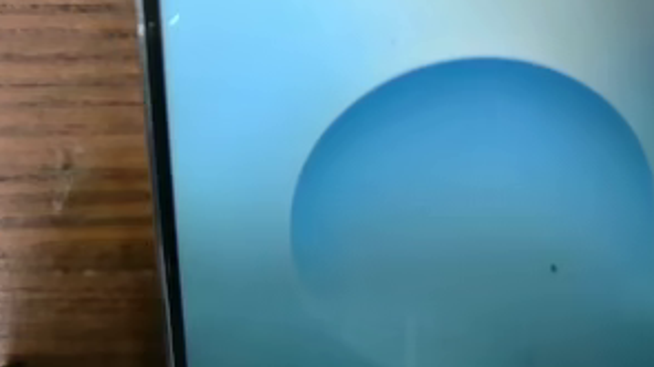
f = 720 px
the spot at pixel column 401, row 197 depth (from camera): 8.2 cm
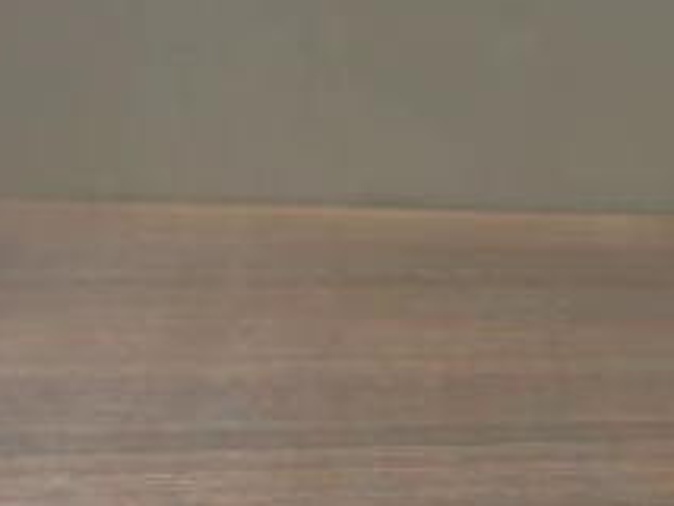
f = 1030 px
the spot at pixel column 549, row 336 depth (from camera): 48.7 cm
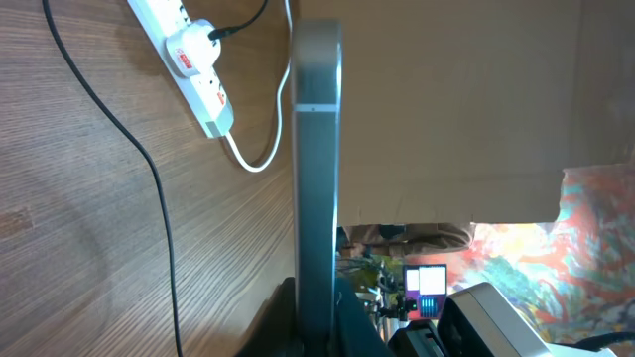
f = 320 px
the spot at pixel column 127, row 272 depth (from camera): 32.0 cm
